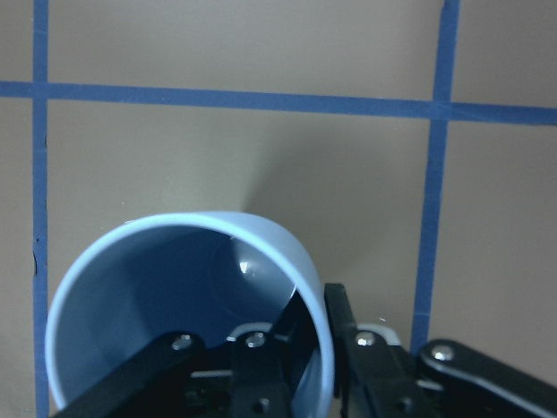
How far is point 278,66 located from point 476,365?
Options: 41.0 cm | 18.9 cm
18.9 cm
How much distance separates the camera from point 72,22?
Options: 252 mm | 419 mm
252 mm
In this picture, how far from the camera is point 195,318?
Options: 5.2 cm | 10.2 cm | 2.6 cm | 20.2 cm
20.2 cm
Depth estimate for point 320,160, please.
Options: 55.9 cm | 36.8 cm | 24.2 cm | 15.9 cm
24.2 cm
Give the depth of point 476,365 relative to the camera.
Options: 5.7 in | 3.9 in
3.9 in
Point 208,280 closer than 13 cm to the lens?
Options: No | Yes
No
